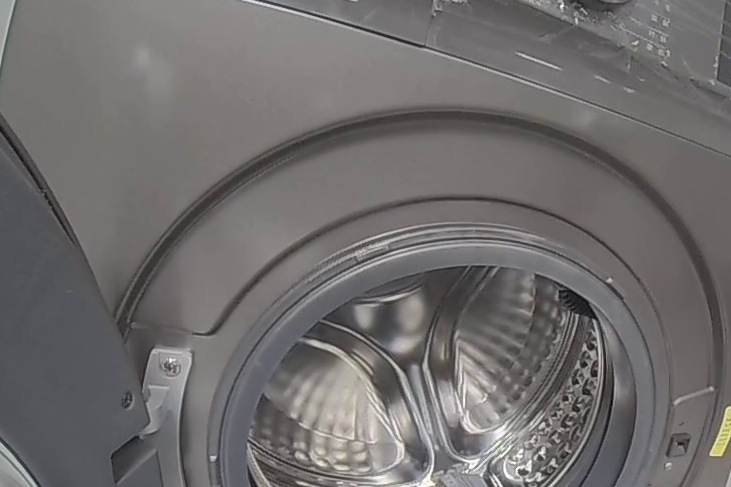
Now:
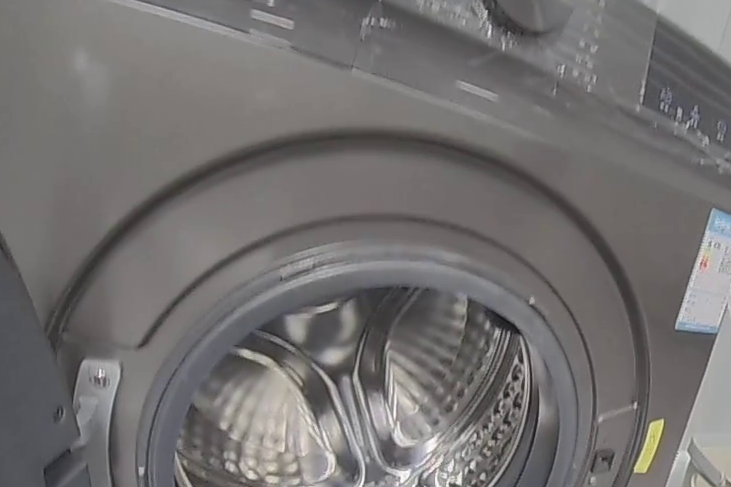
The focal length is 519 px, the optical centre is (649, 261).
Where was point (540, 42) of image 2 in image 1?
[612, 16]
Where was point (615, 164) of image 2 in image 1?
[689, 140]
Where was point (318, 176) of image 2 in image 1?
[391, 157]
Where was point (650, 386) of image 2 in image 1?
[726, 369]
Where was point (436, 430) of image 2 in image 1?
[505, 418]
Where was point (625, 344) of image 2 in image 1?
[702, 325]
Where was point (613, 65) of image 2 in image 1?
[685, 39]
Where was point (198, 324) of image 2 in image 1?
[270, 309]
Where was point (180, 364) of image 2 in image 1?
[252, 350]
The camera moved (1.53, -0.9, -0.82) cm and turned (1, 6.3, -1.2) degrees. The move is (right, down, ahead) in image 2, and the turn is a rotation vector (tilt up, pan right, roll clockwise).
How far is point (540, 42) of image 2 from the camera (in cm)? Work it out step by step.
In image 1: (612, 16)
Lens distortion: too large to triangulate
Depth by eye ≈ 30.8 cm
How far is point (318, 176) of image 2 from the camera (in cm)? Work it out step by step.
In image 1: (391, 157)
Lens distortion: too large to triangulate
Depth by eye ≈ 26.0 cm
